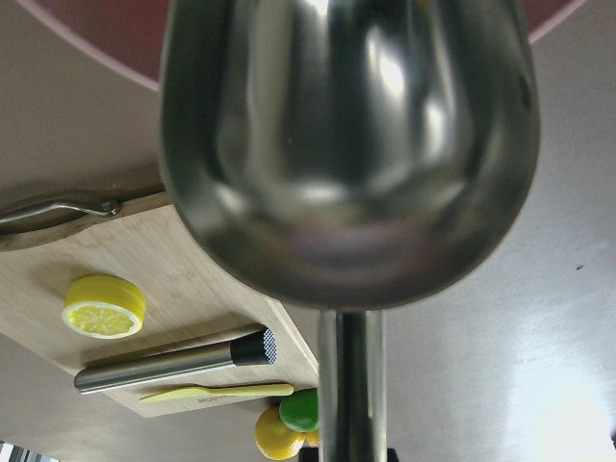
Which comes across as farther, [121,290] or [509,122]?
[121,290]

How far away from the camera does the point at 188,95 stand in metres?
0.095

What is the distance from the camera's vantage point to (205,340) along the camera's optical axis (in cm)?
42.4

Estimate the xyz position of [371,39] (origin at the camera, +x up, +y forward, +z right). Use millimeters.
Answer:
(35, 82, 11)

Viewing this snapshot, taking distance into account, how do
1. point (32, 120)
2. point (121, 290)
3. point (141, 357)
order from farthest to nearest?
point (141, 357), point (121, 290), point (32, 120)

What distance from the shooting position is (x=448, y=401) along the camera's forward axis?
0.634 meters

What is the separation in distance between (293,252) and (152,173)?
222mm

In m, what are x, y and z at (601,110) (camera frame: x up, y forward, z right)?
(0.074, 0.276, 0.181)

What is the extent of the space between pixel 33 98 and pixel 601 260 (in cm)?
45.1

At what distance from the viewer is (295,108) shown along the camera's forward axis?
8.6 cm

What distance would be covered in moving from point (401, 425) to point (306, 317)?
0.376 metres

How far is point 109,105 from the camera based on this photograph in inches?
9.89

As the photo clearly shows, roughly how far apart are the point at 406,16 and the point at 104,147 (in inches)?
9.38

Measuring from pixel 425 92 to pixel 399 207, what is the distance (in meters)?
0.023

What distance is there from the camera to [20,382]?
19.79 inches

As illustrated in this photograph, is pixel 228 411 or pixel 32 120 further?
pixel 228 411

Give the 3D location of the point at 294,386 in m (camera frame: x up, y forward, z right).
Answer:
(-0.183, 0.520, -0.018)

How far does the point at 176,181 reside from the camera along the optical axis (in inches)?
4.01

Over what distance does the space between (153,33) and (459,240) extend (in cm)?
11.3

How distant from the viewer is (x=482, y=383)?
1.949ft

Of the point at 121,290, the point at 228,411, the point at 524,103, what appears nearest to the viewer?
the point at 524,103

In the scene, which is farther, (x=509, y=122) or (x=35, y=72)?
(x=35, y=72)

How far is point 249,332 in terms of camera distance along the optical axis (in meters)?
0.418
